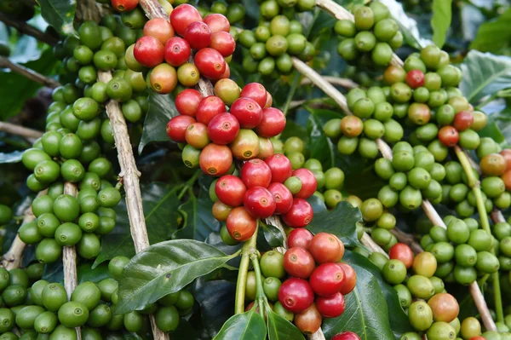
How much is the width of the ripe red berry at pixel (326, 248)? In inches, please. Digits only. 0.6
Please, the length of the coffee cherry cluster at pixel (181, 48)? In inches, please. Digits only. 2.0
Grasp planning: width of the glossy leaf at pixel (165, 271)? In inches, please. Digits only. 0.9
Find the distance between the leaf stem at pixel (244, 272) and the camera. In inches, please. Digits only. 12.3
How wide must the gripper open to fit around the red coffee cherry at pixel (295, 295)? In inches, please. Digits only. 0.6
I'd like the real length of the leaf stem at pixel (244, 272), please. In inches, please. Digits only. 1.6
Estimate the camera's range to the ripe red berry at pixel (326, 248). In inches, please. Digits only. 11.9
